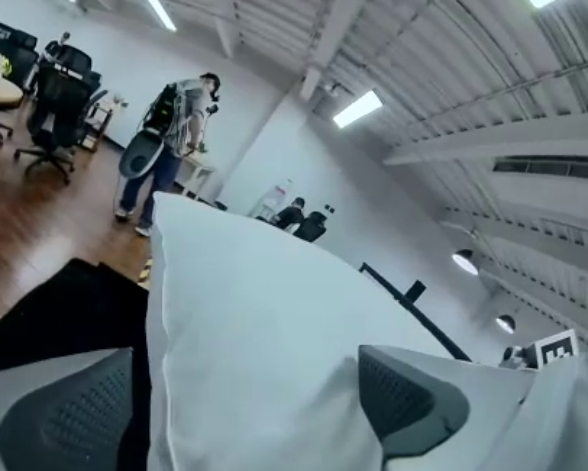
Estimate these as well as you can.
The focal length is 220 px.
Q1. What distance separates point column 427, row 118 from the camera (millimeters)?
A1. approx. 2698 mm

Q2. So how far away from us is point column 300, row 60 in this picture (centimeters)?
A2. approx. 302.2 cm

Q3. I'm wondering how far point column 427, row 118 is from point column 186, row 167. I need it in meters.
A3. approx. 4.051 m

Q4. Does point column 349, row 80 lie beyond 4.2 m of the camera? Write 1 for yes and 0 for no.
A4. 0

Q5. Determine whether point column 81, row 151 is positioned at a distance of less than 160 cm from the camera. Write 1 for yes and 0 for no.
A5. 0

